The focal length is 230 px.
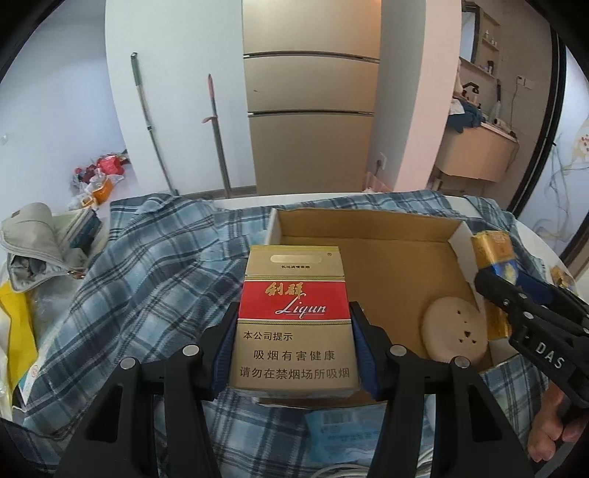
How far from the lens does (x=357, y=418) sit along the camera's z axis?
0.370 ft

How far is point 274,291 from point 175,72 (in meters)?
1.45

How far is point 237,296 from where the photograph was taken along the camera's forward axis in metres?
0.20

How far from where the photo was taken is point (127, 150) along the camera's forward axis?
115.1 centimetres

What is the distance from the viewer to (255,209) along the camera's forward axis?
28.7cm

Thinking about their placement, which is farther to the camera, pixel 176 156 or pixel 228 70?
pixel 176 156

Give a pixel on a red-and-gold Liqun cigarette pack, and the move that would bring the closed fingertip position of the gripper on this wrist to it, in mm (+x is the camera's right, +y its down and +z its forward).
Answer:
(295, 313), offset (1, -4, -27)

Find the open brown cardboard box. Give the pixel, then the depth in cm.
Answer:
(368, 235), 25.1 cm

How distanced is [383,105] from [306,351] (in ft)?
4.75

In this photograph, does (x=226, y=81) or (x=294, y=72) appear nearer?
(x=294, y=72)

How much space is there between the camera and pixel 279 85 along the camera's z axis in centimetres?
67.8

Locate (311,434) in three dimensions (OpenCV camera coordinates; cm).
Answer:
(1.1, 12.4, 11.2)

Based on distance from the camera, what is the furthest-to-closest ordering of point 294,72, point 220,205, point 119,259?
point 294,72 → point 220,205 → point 119,259

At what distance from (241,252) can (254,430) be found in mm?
178

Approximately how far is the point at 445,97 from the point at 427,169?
457 millimetres

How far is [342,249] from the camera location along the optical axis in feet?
0.80

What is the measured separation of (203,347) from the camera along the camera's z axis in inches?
3.05

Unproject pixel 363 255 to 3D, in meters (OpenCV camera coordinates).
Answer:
(0.075, 0.008, 0.239)

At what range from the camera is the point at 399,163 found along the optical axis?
3.574 feet
